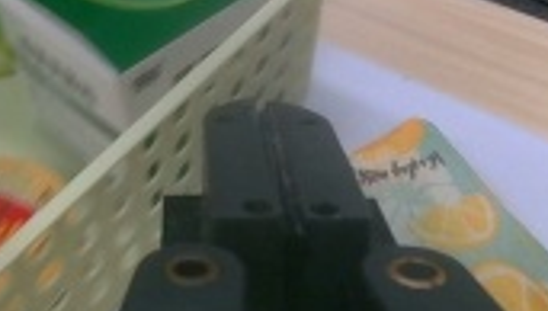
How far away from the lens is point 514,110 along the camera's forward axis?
1.100 ft

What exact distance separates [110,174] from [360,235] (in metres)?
0.118

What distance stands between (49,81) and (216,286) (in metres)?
0.199

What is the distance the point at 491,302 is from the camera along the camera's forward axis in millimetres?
69

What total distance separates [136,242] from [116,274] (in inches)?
0.51

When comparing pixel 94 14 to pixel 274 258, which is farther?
pixel 94 14

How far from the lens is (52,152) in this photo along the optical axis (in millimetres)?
282

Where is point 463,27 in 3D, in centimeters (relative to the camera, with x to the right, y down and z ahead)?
(9.9, -6.8, 37.8)

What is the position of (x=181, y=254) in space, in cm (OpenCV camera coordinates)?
(-1.0, 1.0, 7.2)

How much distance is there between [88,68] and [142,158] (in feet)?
0.136

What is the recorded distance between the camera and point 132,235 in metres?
0.217

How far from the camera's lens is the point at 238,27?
237 mm

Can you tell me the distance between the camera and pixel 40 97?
0.263m

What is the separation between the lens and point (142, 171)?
202mm

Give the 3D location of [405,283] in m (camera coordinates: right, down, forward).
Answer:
(0.013, 0.013, 0.071)

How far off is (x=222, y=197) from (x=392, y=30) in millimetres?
308

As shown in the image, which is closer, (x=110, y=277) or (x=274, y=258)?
(x=274, y=258)

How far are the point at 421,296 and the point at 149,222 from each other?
0.165m

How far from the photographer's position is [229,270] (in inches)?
2.74

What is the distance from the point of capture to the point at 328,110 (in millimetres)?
304
